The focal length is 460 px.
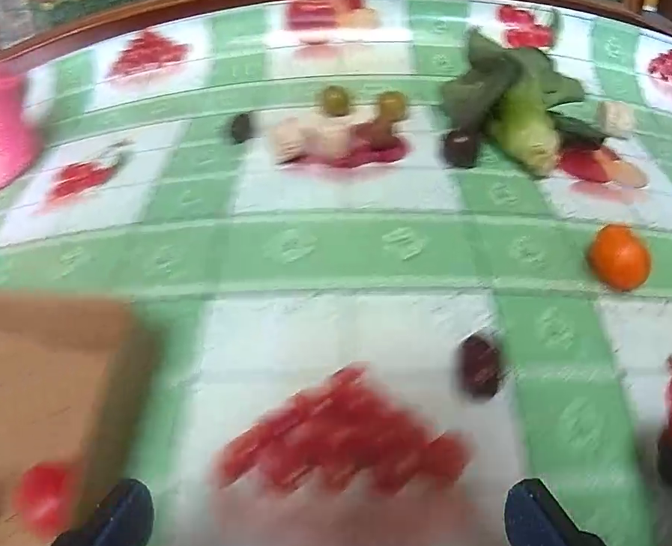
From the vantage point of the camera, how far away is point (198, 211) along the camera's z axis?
0.267 meters

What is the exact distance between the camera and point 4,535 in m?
0.131

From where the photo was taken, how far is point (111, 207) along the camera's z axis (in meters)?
0.279

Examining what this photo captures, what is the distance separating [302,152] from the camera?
11.69 inches

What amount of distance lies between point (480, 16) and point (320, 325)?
0.369 m

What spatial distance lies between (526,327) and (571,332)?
2.4 centimetres

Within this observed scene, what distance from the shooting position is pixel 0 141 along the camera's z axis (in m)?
0.306

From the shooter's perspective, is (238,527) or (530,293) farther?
(530,293)

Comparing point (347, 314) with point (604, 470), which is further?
point (347, 314)

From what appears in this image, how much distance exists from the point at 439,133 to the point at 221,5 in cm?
87.9

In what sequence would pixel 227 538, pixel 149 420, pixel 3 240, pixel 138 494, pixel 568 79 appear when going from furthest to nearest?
1. pixel 568 79
2. pixel 3 240
3. pixel 149 420
4. pixel 227 538
5. pixel 138 494

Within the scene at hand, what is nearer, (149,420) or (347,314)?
(149,420)

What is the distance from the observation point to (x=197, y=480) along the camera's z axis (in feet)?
0.506

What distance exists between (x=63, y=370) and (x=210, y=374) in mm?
76

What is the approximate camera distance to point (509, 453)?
0.516ft

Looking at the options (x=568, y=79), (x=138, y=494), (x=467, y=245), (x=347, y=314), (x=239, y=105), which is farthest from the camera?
(x=239, y=105)

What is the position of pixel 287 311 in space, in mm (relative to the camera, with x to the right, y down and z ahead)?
(-22, 18, 209)

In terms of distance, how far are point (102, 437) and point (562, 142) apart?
0.349m

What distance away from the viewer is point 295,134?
28.5 cm

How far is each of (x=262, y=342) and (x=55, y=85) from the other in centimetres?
44.7

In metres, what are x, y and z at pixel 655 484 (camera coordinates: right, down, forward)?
(0.134, 0.080, 0.141)

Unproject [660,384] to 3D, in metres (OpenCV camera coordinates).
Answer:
(0.154, 0.045, 0.174)

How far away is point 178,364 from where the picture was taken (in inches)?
7.54
